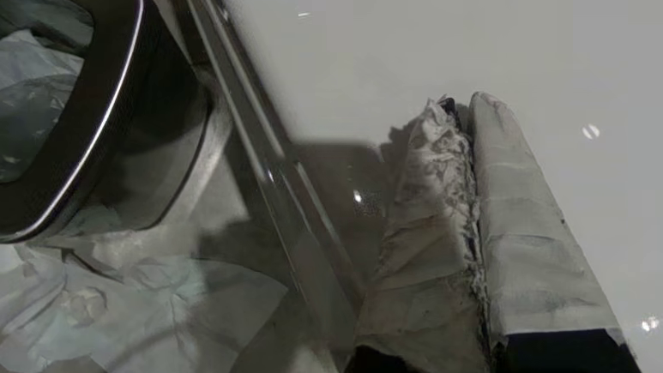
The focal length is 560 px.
<question>The spot at x=37, y=354 — depth, in inches? Round it. Use a full sentence.</question>
<answer>In this image, the depth of the spot at x=37, y=354 is roughly 22 inches.</answer>
<question>Tell me the distance from the camera to the spot at x=101, y=70. Use inches. Round it. Use a full sentence.</question>
<answer>Relative to the camera, the spot at x=101, y=70 sits at a depth of 13 inches.</answer>
<question>Report the depth value at the spot at x=129, y=307. Use inches. Round it. Use a full sentence.</question>
<answer>The distance from the camera to the spot at x=129, y=307 is 22 inches.</answer>
<question>Say how much deeper the spot at x=143, y=242 sits than the spot at x=123, y=9. Use inches. Round it. Use a full sentence.</question>
<answer>Along the optical axis, the spot at x=143, y=242 is offset behind the spot at x=123, y=9 by 10 inches.</answer>
<question>What distance separates the spot at x=10, y=69 from the camera, in inches? Round it. Use a full sentence.</question>
<answer>The spot at x=10, y=69 is at a depth of 17 inches.</answer>
<question>Calculate the distance from the spot at x=10, y=69 to the spot at x=143, y=242. Use inches. Round it. Use a full sentence.</question>
<answer>The distance from the spot at x=10, y=69 to the spot at x=143, y=242 is 9 inches.</answer>
